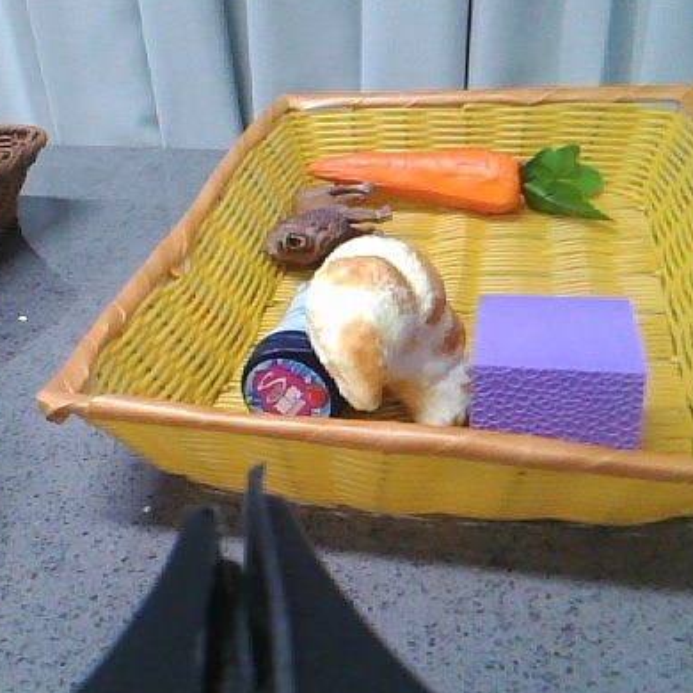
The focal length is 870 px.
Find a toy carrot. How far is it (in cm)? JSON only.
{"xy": [464, 178], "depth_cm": 56.4}
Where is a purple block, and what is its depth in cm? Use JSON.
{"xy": [558, 359], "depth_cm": 32.5}
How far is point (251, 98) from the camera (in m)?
0.80
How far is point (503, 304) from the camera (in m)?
0.36
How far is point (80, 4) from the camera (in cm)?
79.0
